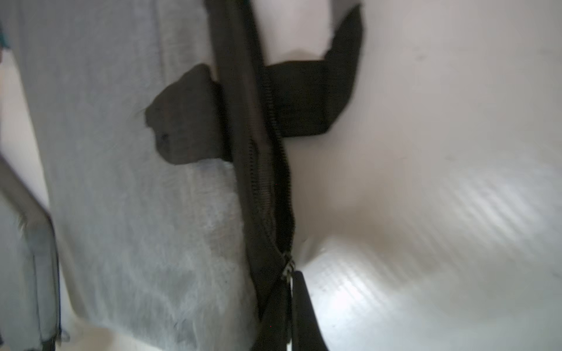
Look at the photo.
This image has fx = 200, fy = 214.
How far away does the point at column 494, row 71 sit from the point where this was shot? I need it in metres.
I'd say 0.076 metres.
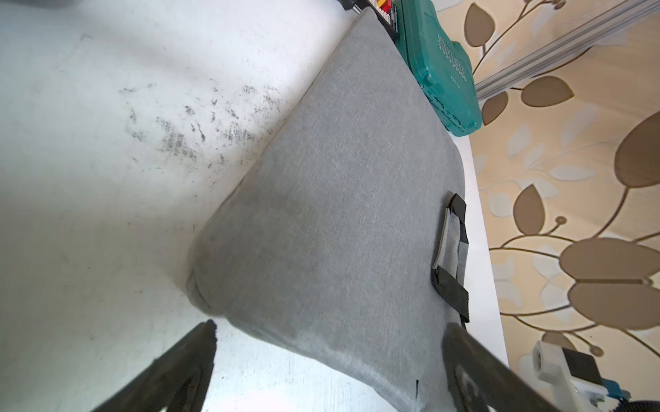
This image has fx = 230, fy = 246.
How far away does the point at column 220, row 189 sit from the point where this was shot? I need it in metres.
I'd say 0.174 metres.
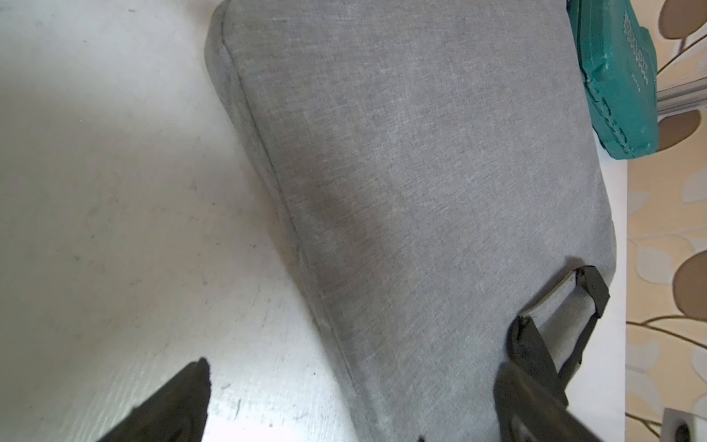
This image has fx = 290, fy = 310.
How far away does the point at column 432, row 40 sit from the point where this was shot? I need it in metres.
I'd say 0.172 metres.
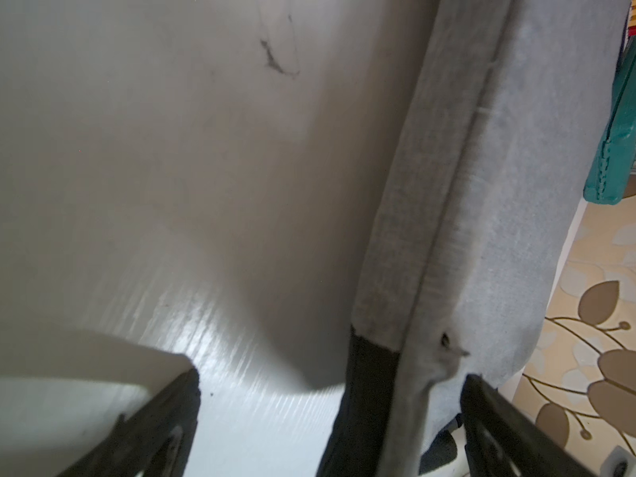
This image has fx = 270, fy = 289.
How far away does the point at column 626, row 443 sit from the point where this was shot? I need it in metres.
I'd say 0.491 metres.
